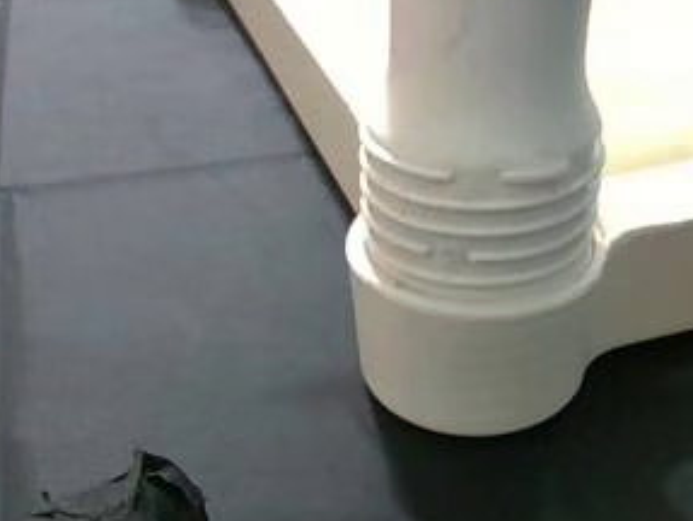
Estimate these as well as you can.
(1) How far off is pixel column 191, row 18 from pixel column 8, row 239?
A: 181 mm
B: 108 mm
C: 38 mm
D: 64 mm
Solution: A
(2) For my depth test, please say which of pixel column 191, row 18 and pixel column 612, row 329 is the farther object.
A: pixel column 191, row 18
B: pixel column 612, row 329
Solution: A
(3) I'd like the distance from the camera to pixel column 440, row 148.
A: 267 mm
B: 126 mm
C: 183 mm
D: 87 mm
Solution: C
